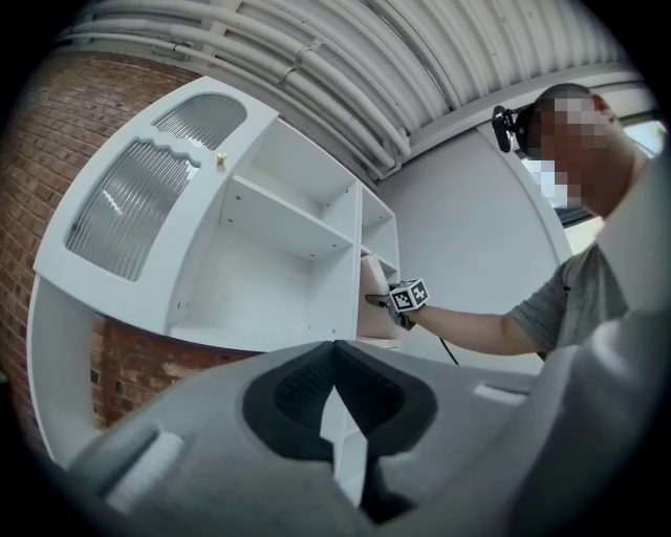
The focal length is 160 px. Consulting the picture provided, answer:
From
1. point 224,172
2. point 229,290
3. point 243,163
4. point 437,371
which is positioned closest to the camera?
point 437,371

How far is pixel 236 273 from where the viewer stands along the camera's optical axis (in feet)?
1.499

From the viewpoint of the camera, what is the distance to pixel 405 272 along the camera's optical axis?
3.256 feet

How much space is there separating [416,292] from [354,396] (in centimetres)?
37.4

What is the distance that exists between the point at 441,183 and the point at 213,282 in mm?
1418

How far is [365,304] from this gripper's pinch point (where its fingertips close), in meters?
0.472

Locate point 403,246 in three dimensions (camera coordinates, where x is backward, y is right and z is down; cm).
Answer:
(-106.1, 47.4, -14.2)

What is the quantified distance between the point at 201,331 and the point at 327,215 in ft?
2.046

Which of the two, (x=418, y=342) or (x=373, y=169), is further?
(x=373, y=169)

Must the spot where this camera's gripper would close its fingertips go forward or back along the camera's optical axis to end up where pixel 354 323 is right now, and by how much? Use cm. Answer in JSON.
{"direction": "forward", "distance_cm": 31.8}

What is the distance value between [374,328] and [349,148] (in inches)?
47.24

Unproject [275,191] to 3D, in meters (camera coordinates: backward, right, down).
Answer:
(-0.603, -0.253, -0.317)

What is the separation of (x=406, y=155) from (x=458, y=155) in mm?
422

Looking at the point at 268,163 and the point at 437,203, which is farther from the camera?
the point at 437,203

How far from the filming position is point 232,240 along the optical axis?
18.19 inches

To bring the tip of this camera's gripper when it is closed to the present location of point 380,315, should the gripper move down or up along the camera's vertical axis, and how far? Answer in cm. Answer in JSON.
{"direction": "down", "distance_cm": 11.8}

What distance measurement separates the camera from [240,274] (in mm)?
465

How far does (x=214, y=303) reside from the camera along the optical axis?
0.395 metres

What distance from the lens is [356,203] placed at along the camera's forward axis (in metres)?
0.571

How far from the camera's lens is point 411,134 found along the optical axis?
110.7 cm

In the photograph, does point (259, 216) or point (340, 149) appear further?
point (340, 149)

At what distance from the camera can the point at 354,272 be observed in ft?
1.559

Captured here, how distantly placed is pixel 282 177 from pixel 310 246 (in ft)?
1.157

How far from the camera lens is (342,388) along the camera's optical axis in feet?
0.318

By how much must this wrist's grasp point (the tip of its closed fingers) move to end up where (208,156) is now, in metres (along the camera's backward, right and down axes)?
(-0.118, -0.265, -0.276)

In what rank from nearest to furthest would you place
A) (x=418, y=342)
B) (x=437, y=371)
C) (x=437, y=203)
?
(x=437, y=371)
(x=418, y=342)
(x=437, y=203)

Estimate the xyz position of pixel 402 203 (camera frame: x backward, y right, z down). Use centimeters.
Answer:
(-117.4, 53.4, -51.0)
